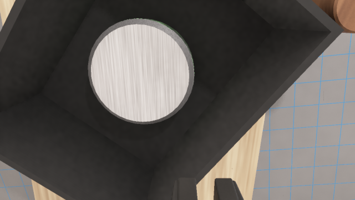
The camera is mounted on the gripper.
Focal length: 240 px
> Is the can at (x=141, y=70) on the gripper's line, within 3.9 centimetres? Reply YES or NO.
NO
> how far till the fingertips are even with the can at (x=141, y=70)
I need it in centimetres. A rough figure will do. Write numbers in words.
ten centimetres
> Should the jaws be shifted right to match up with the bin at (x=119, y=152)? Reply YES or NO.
NO
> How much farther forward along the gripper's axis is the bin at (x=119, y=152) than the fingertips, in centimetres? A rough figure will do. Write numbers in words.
twelve centimetres
